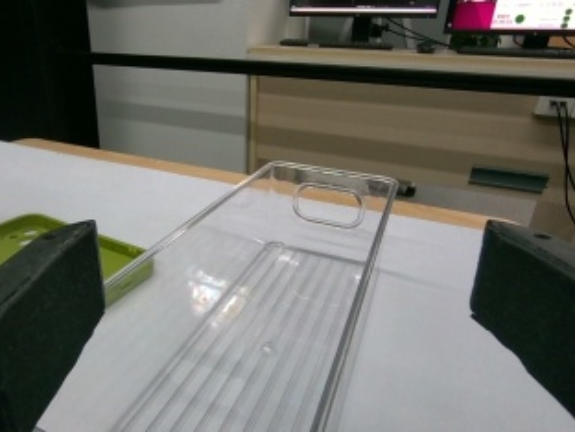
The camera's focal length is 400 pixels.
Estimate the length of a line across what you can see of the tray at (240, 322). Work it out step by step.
True size: about 10.6 cm
Edges: (132, 294), (368, 300)
Apparent size = sqrt((368 - 132)^2 + (300 - 294)^2) = 236 px
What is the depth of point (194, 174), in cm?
57.6
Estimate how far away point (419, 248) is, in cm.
34.6
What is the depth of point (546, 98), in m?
1.153
